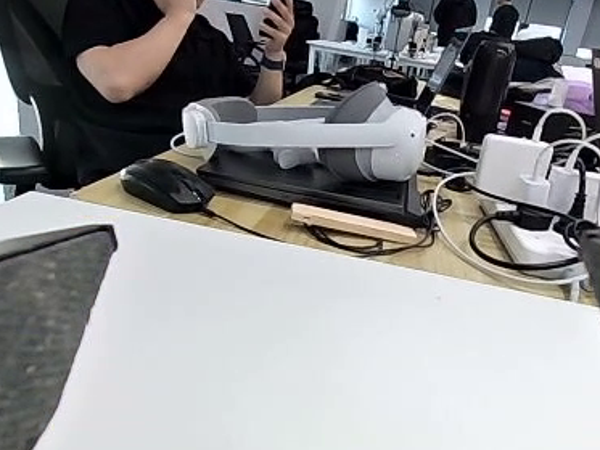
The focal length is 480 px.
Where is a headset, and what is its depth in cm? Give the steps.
Pixel: (367, 139)
Edges: (184, 131), (425, 131)
Span in the image = 425 - 184 = 241 px
Physical span ~ 28.3 cm
Distance from the camera = focal length * physical span / span in the image = 480 * 28.3 / 241 = 56.4 cm
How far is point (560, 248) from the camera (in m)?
0.485
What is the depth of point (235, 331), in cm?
32.7
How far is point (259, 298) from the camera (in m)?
0.368
